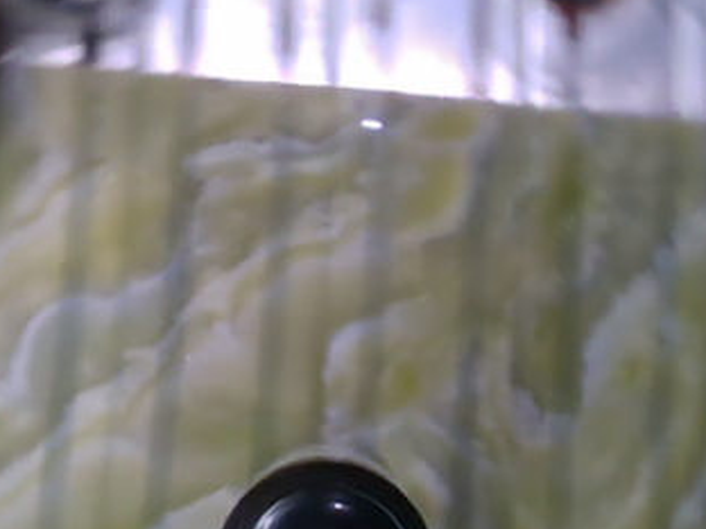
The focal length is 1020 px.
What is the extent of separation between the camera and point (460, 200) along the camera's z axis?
0.420 m

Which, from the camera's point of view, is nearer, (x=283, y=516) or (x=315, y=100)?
(x=283, y=516)

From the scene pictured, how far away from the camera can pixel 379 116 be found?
16.62 inches

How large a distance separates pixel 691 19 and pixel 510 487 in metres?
0.211

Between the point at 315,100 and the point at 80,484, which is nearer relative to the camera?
the point at 80,484

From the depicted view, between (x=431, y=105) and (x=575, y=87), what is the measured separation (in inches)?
2.44

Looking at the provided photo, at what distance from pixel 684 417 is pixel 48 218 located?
10.55 inches

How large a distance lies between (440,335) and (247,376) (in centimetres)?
7.9

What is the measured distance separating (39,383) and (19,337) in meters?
0.020

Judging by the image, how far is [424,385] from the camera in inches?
16.10

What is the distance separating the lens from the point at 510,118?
42.6 centimetres

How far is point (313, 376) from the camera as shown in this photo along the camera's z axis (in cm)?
40.6

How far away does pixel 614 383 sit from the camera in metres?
0.415

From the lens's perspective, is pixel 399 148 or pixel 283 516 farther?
pixel 399 148

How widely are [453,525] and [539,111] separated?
0.173 m

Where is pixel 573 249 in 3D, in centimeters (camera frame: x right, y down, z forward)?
(9.0, -0.6, 42.1)

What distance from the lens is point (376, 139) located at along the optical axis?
0.421 m

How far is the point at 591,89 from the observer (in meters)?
0.432

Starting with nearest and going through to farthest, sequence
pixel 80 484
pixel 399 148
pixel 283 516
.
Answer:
pixel 283 516 < pixel 80 484 < pixel 399 148

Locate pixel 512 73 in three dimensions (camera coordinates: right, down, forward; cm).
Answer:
(6.6, -8.0, 43.0)

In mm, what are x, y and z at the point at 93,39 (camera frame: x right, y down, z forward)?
(-105, -91, 418)

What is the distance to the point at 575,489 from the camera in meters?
0.408

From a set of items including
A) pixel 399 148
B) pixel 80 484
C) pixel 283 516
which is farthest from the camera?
pixel 399 148
